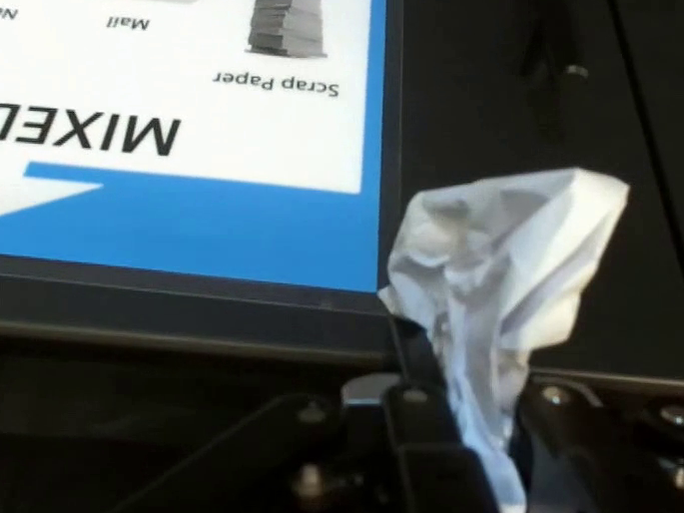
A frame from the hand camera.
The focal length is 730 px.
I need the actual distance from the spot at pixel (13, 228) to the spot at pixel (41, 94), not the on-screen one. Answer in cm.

5.8 cm

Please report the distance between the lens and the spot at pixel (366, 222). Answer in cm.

23.2 cm

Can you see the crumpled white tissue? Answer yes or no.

Yes

